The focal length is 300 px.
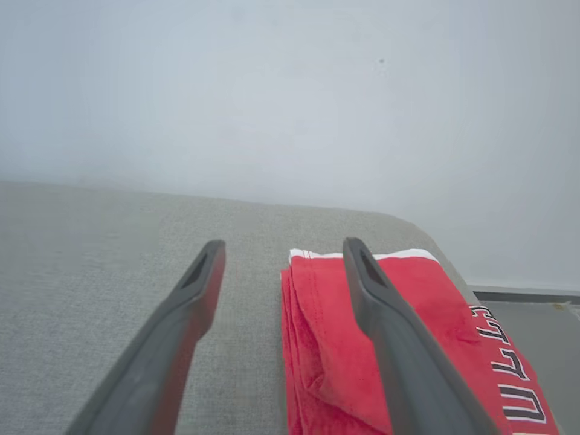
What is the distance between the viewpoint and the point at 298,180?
22.79 inches

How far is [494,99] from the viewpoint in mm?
513

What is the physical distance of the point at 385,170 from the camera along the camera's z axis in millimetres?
574

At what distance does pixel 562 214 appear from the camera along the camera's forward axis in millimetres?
635

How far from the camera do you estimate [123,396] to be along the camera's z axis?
5.5 centimetres

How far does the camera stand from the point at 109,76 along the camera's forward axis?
1.574 ft

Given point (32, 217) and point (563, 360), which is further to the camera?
point (563, 360)

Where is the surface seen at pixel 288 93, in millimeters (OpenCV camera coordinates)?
(-2, -204, 503)

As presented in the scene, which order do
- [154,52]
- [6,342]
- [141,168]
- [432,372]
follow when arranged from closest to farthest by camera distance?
1. [432,372]
2. [6,342]
3. [154,52]
4. [141,168]

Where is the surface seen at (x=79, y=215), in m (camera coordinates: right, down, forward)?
(-0.261, -0.002, 0.364)

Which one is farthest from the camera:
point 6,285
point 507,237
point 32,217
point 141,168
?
point 507,237

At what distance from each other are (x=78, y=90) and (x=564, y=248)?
42.39 inches

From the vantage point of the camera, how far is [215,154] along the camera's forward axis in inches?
21.64

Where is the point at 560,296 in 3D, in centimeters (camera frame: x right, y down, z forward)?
(74.8, 21.8, 75.8)

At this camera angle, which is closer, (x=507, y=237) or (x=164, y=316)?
(x=164, y=316)

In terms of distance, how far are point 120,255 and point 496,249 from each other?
76.8 cm

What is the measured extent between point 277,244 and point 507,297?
2.442ft

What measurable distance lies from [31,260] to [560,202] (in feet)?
3.005

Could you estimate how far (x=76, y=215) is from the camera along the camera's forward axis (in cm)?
36.3

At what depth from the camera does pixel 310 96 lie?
1.658ft

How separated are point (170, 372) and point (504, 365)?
0.901 feet

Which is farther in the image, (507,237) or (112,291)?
(507,237)

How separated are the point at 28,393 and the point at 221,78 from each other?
462mm
